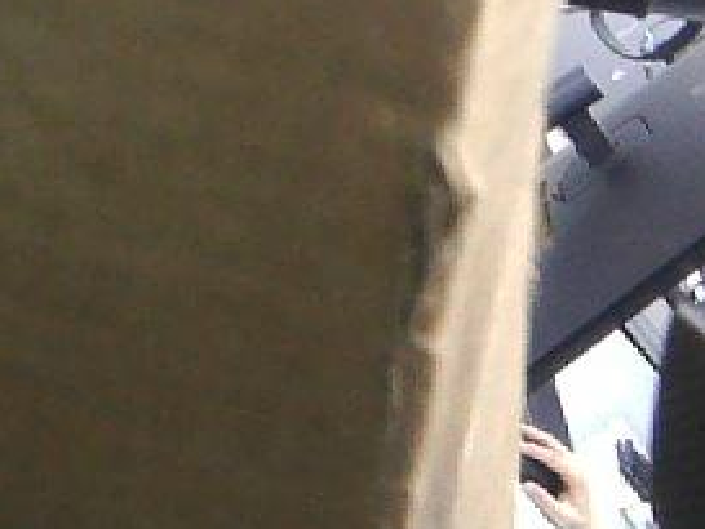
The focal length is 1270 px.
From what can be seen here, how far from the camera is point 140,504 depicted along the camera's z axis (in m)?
0.108

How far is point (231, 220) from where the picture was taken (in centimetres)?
9.5

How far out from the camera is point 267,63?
9.0 centimetres

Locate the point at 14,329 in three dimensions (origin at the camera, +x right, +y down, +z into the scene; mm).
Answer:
(-28, 6, 105)

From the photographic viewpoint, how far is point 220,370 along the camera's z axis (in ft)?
0.330

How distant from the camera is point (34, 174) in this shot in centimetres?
9.9

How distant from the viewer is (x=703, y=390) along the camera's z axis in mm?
115

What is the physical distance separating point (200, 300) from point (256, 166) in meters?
0.012

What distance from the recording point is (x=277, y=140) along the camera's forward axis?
92 millimetres

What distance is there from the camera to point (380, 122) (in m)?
0.089

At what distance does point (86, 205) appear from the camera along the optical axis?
0.323 feet

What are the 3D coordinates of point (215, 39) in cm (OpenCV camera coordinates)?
(-1.0, -1.6, 9.0)

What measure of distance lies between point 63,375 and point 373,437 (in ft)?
0.085

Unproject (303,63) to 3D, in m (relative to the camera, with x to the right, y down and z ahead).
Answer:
(-0.003, -0.014, 0.089)

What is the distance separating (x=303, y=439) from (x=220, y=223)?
0.059 feet

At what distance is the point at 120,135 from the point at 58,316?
17 millimetres
